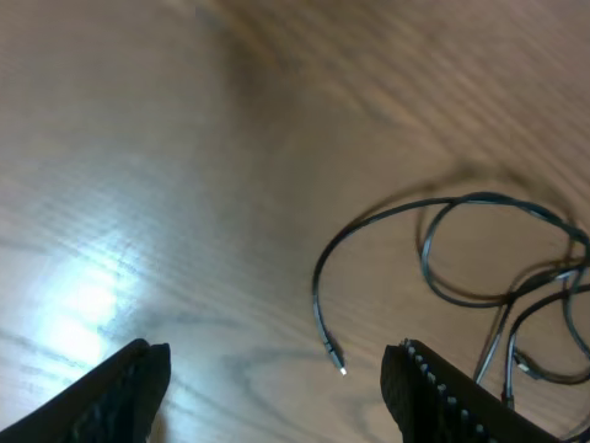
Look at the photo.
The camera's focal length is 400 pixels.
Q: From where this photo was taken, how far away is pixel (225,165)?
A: That's 10.9 inches.
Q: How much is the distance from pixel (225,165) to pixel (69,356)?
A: About 7.0 inches, straight-line.
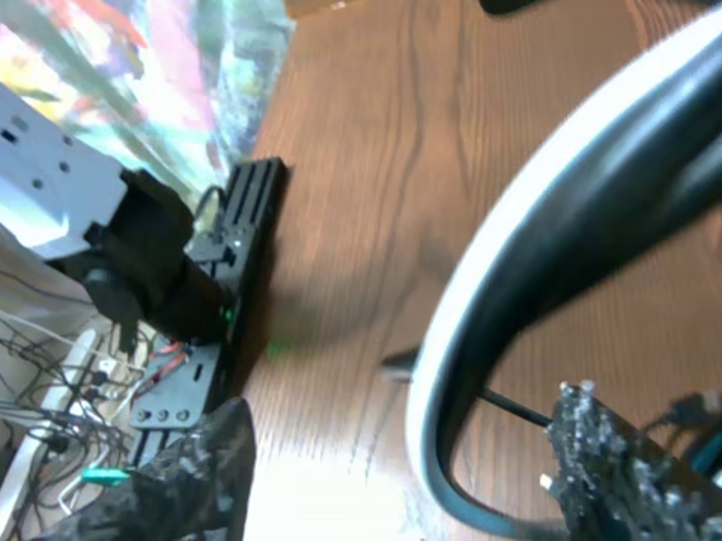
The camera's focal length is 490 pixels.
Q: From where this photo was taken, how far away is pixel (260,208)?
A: That's 20.1 inches.
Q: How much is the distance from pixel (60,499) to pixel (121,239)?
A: About 60.8 inches, straight-line.
